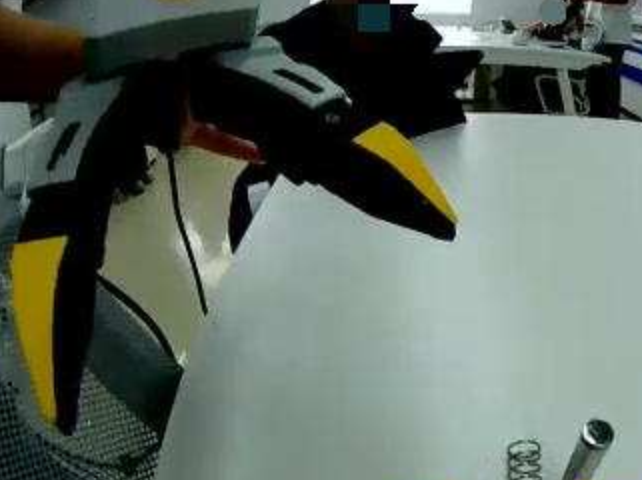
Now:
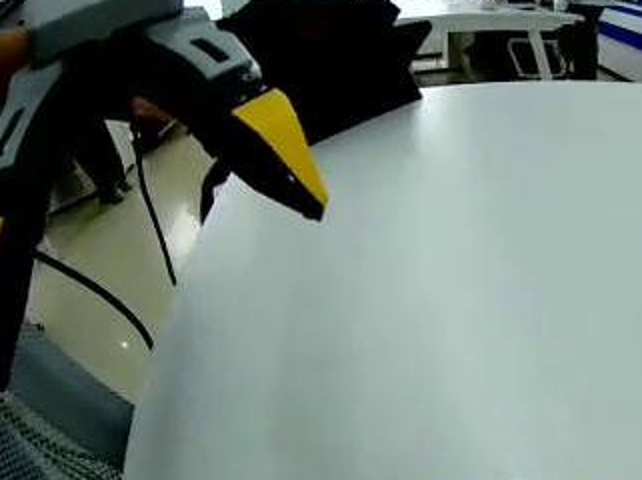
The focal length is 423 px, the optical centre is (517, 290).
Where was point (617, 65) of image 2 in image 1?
[637, 107]
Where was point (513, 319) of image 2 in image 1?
[563, 318]
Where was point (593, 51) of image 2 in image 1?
[616, 92]
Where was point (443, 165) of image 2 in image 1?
[491, 184]
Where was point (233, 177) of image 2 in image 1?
[284, 175]
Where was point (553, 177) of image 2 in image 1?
[592, 203]
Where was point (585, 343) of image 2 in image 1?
[626, 342]
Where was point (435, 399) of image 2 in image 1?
[496, 379]
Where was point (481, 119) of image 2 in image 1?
[522, 147]
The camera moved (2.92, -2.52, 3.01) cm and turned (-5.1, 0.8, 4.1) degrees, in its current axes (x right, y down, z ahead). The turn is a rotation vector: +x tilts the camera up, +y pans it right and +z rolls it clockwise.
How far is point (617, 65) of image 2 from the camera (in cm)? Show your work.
Match in image 1: (637, 107)
Lens distortion: too large to triangulate
Depth by eye ≈ 356.4 cm
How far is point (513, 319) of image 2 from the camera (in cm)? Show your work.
Match in image 1: (563, 318)
Lens distortion: small
Without the rotation = (563, 318) rotated by (5.1, -0.8, -4.1) degrees = (557, 277)
Shift in x = 557 − 513 = 44 px
Pixels from centre = 557 − 517 = 40 px
Depth = (focal length × move right − pixels from centre × move ahead) / shift = (423 × 2.92 − 40 × 3.01) / 44 = (1235.16 − 120.4) / 44 = 1114.76 / 44 = 25.3 cm
